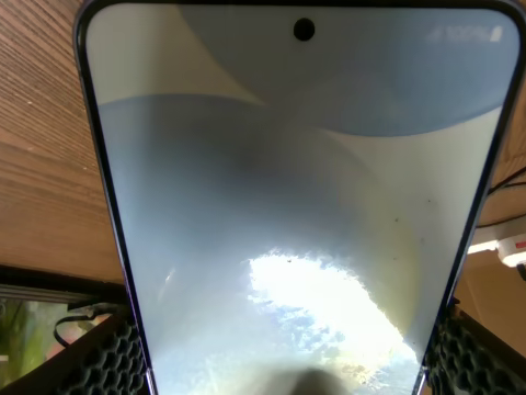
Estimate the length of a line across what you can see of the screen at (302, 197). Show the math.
Physical span: about 8.1 cm
Opposite edges: (107, 197), (484, 197)
Apparent span = 484 - 107 = 377 px
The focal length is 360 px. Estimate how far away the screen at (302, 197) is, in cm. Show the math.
Distance from the camera = focal length * physical span / apparent span = 360 * 8.1 / 377 = 7.7 cm
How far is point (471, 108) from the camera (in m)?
0.07
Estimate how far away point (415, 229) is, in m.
0.08
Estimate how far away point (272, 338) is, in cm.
9.6
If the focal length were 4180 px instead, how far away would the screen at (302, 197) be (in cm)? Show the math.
Distance from the camera = focal length * physical span / apparent span = 4180 * 8.1 / 377 = 89.8 cm
